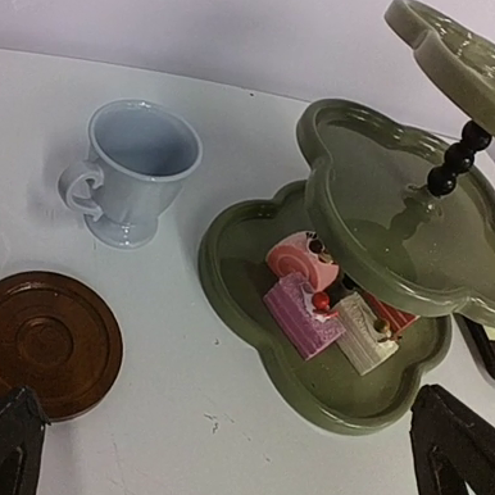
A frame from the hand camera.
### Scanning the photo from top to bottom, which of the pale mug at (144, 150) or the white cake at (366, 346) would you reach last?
the white cake

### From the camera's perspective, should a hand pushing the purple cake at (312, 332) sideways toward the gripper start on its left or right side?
right

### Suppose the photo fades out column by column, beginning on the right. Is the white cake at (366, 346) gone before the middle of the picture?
yes

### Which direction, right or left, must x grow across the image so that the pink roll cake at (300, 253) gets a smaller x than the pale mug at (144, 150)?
left

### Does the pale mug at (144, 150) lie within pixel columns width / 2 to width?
no

